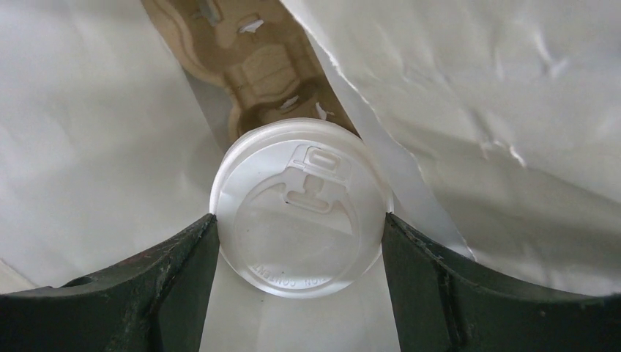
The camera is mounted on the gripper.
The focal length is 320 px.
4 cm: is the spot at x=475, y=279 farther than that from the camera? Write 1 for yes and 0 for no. 1
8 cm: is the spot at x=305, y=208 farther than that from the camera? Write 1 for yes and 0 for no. 1
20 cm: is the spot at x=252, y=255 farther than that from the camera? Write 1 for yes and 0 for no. 0
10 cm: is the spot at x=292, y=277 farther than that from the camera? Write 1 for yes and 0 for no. 1
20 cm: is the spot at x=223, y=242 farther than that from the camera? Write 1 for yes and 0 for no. 0
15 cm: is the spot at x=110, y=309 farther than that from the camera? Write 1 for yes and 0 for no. 0
